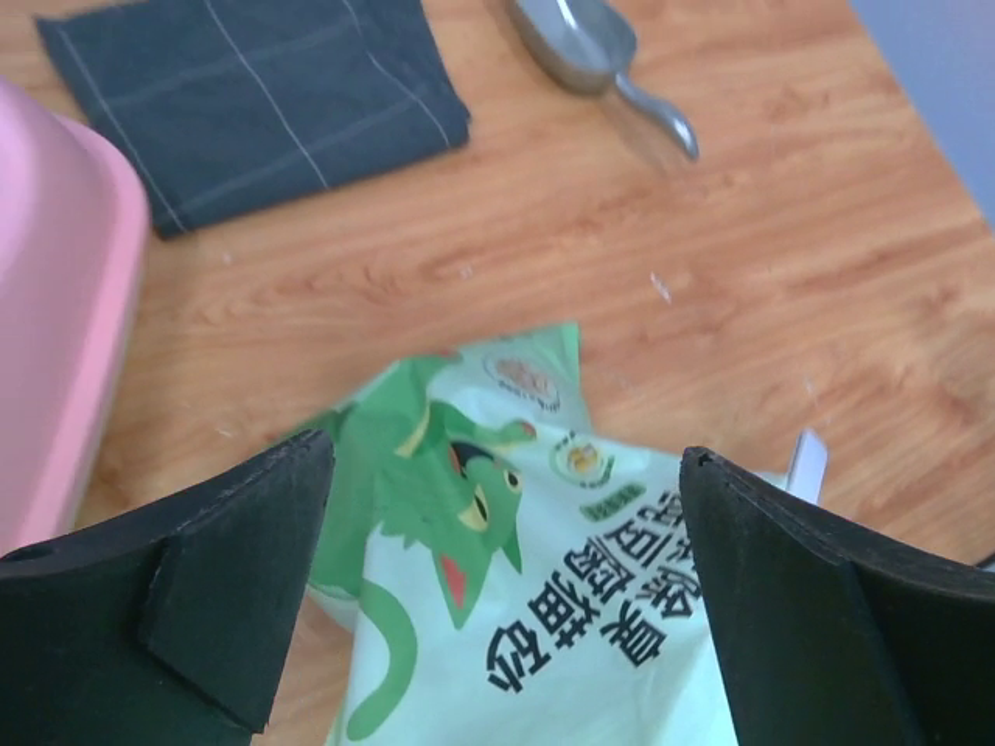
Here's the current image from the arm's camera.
TCP to the litter box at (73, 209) along tool axis: 157mm
range to the green-and-white printed plastic bag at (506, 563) from gripper tips: 147mm
lateral gap from the jaws to the litter box: 208mm left
